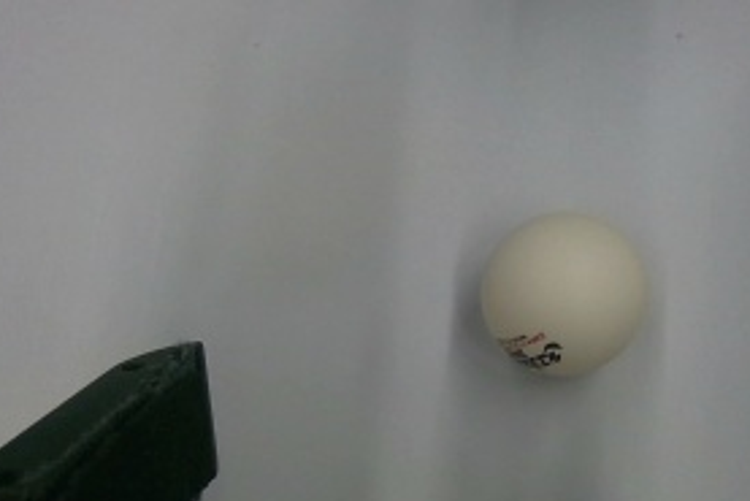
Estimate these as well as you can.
| the ball range from camera | 0.130 meters |
| true width of the ball | 0.037 meters |
